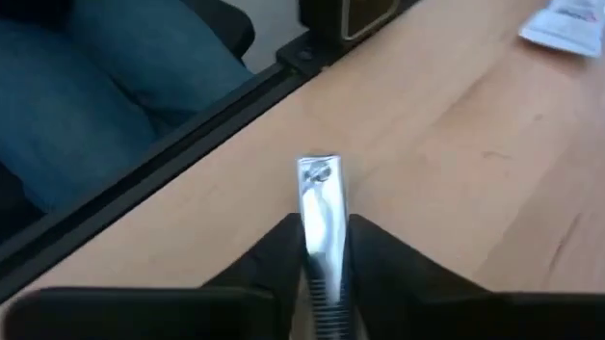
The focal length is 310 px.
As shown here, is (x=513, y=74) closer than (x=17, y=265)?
No

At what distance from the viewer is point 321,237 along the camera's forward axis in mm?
92

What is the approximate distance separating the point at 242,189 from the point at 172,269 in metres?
0.035

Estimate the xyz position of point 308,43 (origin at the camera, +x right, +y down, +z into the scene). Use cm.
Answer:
(0.3, -5.9, 14.6)

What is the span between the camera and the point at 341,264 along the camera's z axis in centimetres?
9.0

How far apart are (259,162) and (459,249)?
0.076m

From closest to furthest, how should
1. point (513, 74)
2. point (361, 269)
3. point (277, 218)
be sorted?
1. point (361, 269)
2. point (277, 218)
3. point (513, 74)

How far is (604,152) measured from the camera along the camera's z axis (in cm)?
12.0

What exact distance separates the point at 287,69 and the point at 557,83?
4.72 inches

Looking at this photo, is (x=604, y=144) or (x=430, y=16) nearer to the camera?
(x=604, y=144)

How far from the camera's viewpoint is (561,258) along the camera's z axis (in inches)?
3.98

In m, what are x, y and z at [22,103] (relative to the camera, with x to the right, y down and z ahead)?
(-0.215, -0.051, 0.236)

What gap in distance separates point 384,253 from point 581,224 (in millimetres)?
82

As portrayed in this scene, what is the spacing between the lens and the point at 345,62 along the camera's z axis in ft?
0.473

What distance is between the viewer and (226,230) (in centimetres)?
10.6

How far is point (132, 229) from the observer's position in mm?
106

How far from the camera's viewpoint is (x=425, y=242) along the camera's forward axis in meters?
0.104

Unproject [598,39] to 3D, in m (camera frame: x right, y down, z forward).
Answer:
(0.136, -0.060, 0.145)

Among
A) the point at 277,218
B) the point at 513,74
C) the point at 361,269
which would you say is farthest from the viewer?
the point at 513,74

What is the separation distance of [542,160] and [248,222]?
113 mm

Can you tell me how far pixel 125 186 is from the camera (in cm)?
11.4

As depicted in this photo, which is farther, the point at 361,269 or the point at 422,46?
the point at 422,46

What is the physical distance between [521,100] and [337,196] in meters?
0.099
